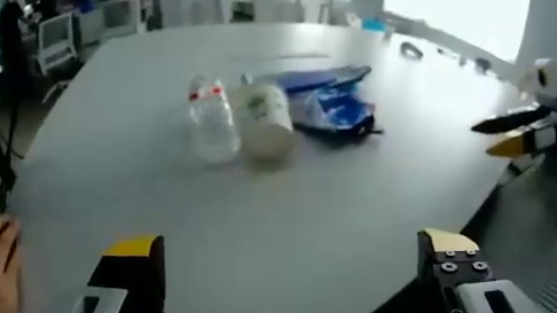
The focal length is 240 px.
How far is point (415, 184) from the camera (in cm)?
27.0
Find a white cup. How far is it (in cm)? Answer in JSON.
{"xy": [267, 132], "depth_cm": 25.6}
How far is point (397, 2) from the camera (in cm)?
236.2
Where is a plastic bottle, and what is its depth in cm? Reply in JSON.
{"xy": [217, 140], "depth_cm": 26.0}
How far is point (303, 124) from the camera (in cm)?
33.4
